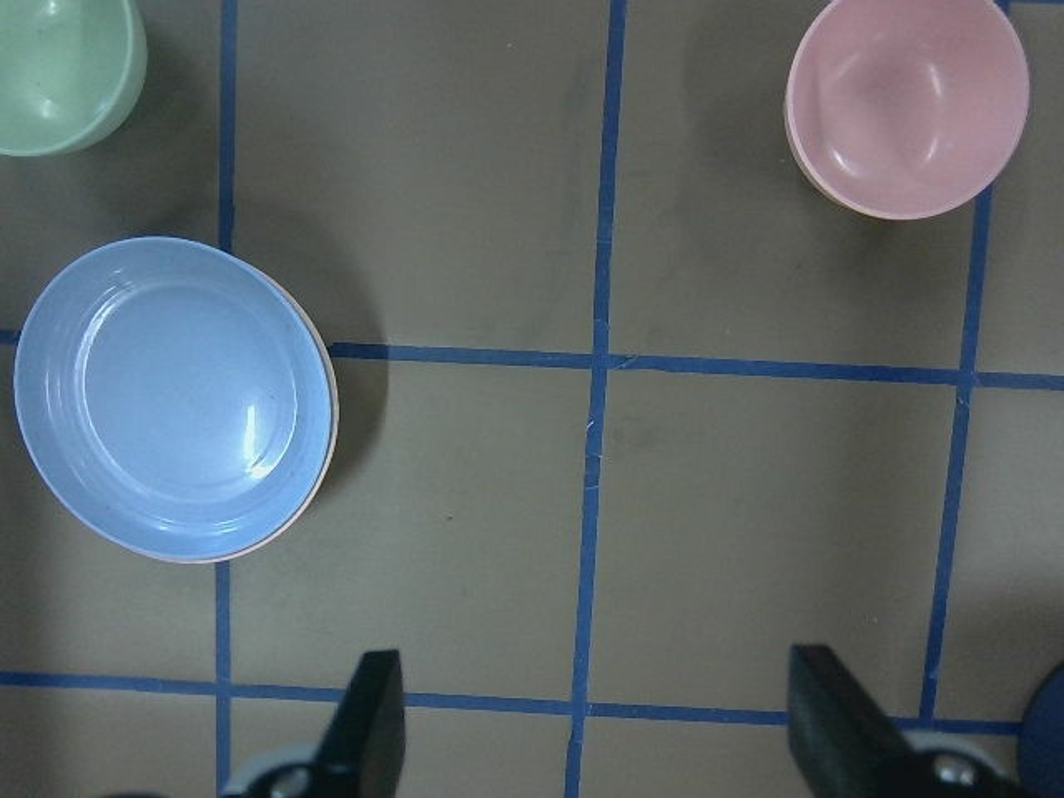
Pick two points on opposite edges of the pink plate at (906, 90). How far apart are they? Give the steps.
Physical size ~ 13.5 cm
Edges: (785, 109), (1026, 109)
Size in pixels = 1026 - 785 = 241 px
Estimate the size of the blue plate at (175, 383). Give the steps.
Physical size ~ 20.4 cm
Edges: (26, 325), (323, 474)
Size in pixels = sqrt((323 - 26)**2 + (474 - 325)**2) = 332 px
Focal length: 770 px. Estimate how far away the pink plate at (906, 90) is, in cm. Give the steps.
Depth = focal length * physical size / size in pixels = 770 * 13.5 / 241 = 43.1 cm
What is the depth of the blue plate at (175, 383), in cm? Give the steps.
Depth = focal length * physical size / size in pixels = 770 * 20.4 / 332 = 47.3 cm
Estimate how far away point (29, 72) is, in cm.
48.6
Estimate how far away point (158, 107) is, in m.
0.493
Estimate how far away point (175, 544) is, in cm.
50.0
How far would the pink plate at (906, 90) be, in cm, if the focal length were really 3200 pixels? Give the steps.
Depth = focal length * physical size / size in pixels = 3200 * 13.5 / 241 = 179.3 cm
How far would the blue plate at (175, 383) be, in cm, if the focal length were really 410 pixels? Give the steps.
Depth = focal length * physical size / size in pixels = 410 * 20.4 / 332 = 25.2 cm
